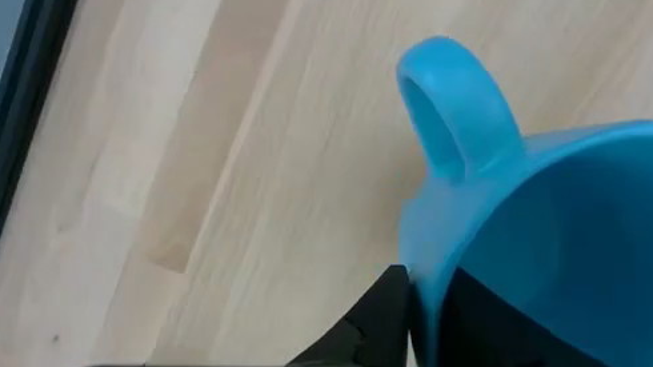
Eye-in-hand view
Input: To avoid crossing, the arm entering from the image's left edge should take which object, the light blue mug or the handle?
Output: the handle
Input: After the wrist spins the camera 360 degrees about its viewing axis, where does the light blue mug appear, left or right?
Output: right
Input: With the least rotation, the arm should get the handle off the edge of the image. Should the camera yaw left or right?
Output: left
